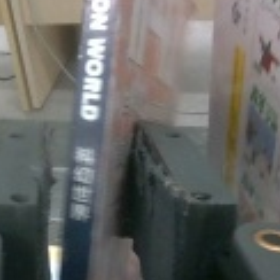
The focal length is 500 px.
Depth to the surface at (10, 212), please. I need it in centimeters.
About 7.5 cm from the camera.
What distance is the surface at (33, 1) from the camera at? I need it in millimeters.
Roughly 1497 mm from the viewpoint.
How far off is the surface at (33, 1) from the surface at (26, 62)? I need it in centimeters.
~22.1 cm
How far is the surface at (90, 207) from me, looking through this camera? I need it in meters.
Its depth is about 0.083 m.
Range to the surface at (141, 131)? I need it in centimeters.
About 10.1 cm.
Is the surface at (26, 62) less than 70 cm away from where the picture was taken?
no
